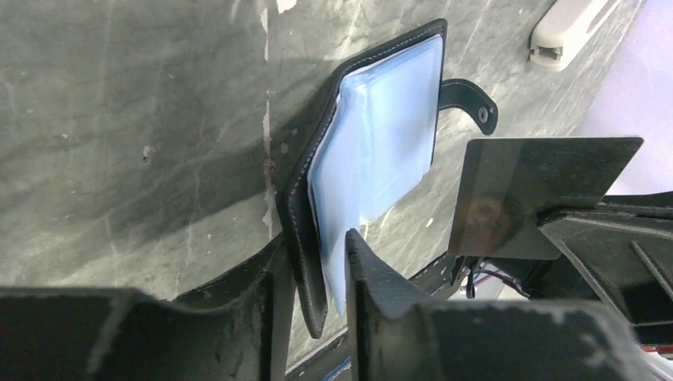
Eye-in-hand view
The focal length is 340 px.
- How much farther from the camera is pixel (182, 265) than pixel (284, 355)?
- 3.2 centimeters.
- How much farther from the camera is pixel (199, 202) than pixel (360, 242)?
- 2.0 centimeters.
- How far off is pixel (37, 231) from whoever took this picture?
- 10.7 centimeters.
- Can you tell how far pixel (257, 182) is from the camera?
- 15.8 centimeters.
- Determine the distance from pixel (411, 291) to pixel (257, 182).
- 9.9 centimeters.
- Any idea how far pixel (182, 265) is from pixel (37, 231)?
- 5.6 centimeters.
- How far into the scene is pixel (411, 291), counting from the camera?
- 8.0 centimeters.
